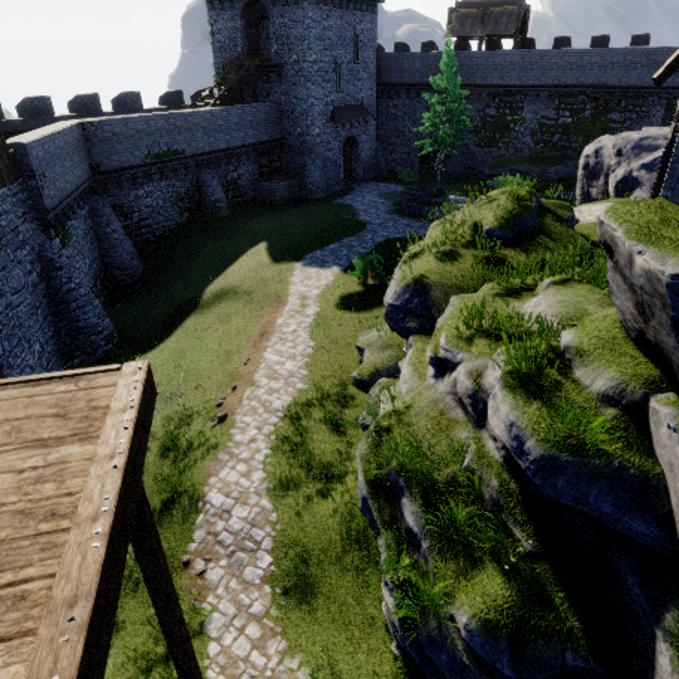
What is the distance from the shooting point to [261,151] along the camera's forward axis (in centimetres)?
3718

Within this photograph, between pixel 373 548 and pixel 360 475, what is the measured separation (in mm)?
2212

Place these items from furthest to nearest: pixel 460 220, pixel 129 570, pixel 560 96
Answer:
1. pixel 560 96
2. pixel 460 220
3. pixel 129 570

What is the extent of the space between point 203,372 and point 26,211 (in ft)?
30.1

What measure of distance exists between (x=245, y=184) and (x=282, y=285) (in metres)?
17.0

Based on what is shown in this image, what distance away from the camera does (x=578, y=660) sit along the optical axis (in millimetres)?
5468

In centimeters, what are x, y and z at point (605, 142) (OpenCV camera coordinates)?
(1295, -960, 2260)

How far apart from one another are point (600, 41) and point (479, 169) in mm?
13492

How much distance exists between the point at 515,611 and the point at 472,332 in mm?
4524

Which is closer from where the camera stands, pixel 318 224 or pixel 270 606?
pixel 270 606

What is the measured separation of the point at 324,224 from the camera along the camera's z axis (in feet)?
101

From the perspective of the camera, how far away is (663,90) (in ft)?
113

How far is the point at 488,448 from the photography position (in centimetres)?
724

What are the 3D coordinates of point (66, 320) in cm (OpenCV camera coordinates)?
(-1133, -83, 2028)

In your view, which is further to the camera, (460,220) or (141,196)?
(141,196)

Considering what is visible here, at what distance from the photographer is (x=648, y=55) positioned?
34015 millimetres

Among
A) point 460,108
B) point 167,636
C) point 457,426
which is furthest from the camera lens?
point 460,108

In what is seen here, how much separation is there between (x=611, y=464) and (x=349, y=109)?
39440 mm

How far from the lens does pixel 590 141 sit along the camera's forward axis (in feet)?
127

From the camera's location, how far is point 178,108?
1339 inches

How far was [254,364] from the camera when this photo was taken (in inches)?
665

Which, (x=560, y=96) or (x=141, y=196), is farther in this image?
(x=560, y=96)

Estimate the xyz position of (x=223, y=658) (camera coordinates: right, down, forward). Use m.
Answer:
(-2.07, 5.73, 8.79)
